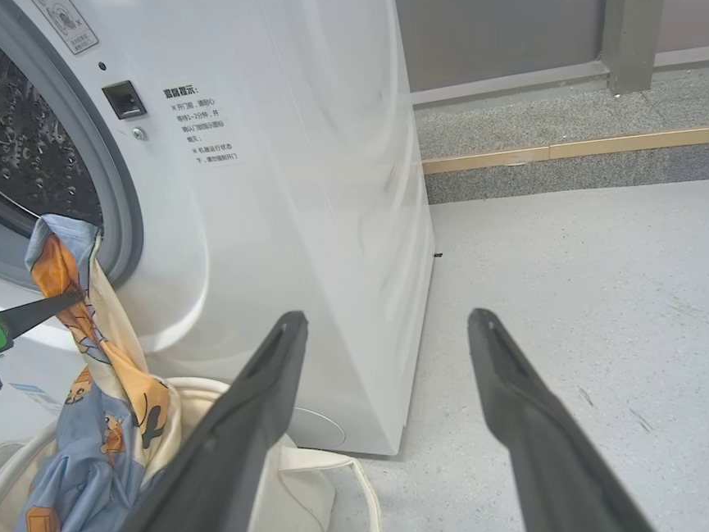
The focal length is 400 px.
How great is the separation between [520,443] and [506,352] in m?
0.02

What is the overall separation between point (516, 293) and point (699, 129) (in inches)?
20.48

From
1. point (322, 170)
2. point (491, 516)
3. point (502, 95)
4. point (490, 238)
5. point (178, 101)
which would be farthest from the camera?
point (502, 95)

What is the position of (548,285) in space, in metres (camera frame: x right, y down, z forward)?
(0.338, 0.035, 0.677)

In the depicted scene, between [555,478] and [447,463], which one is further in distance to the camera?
[447,463]

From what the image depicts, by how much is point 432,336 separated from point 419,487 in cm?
23.7

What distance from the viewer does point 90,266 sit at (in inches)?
15.44

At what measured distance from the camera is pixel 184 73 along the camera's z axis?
9.05 inches

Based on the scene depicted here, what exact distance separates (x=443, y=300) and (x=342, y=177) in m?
0.42

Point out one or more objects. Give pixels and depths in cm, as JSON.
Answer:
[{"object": "clothes", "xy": [104, 354], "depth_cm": 41.3}, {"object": "basket", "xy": [325, 461], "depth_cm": 36.3}]

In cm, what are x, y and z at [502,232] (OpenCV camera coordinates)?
(31.0, -7.0, 82.2)

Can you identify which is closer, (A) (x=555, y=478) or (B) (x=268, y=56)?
(A) (x=555, y=478)

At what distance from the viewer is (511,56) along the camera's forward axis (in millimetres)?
1000

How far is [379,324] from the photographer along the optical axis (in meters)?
0.45

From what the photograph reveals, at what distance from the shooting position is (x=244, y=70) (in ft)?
0.75

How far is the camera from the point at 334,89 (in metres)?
0.34

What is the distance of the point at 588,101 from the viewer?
90.9 cm

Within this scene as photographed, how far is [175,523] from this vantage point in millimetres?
58
